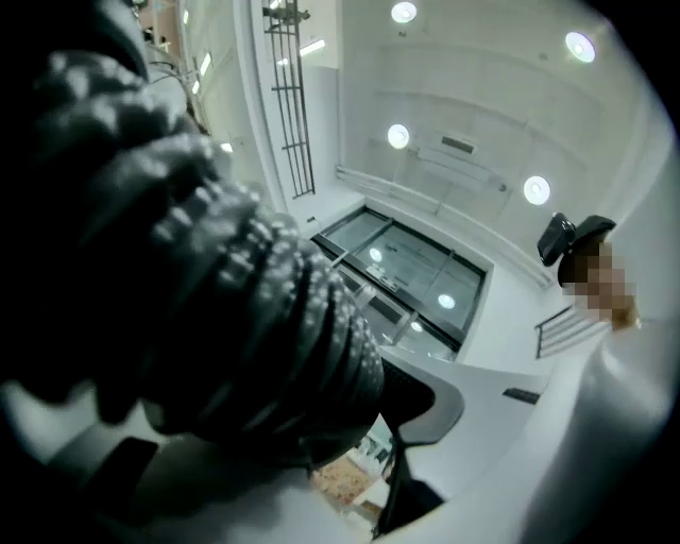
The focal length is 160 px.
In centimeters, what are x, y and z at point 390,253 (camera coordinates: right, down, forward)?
(108.6, -37.2, 328.3)

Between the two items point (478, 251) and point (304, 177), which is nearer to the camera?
point (478, 251)

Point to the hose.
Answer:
(214, 320)

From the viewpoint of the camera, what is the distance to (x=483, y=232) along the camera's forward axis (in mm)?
2528

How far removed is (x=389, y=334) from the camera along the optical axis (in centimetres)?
223.9

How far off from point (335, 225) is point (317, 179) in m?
1.494

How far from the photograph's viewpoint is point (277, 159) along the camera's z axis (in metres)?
2.790

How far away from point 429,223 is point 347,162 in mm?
2952

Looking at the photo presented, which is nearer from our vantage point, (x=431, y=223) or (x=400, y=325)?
(x=400, y=325)

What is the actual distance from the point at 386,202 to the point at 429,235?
1.321 metres

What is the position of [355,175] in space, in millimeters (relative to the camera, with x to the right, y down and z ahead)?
(467, -2647, 4094)

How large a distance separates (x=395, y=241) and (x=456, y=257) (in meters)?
1.386

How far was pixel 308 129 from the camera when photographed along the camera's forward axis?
295.2 centimetres

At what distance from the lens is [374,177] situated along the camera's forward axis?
373.2cm

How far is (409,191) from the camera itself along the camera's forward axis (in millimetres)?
3286

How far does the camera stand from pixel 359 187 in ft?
13.617

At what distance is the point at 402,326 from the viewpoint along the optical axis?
2.278 m
